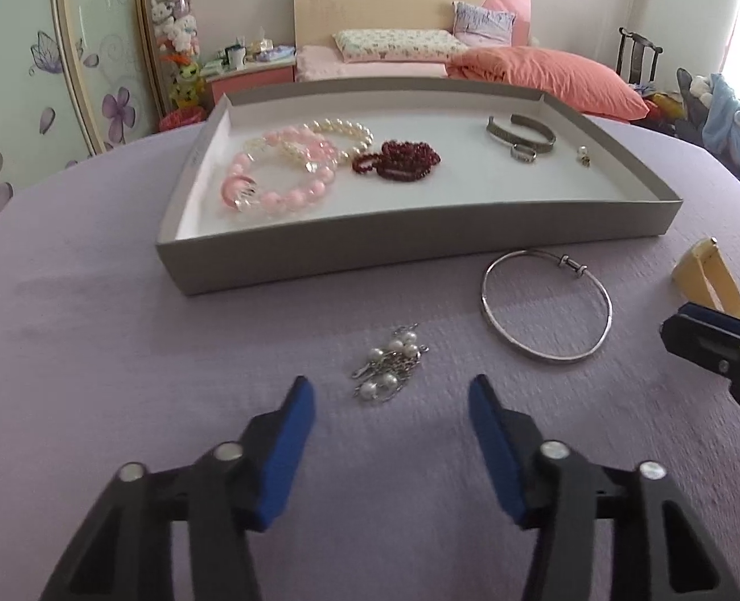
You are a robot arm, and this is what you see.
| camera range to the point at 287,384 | 13.0 centimetres. |
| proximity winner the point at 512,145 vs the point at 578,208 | The point at 578,208. |
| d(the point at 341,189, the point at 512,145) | 15.8 centimetres. |
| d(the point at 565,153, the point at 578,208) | 14.7 centimetres. |
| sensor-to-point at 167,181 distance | 22.4 centimetres. |
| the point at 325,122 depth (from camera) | 25.5 centimetres. |
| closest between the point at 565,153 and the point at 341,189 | The point at 341,189. |
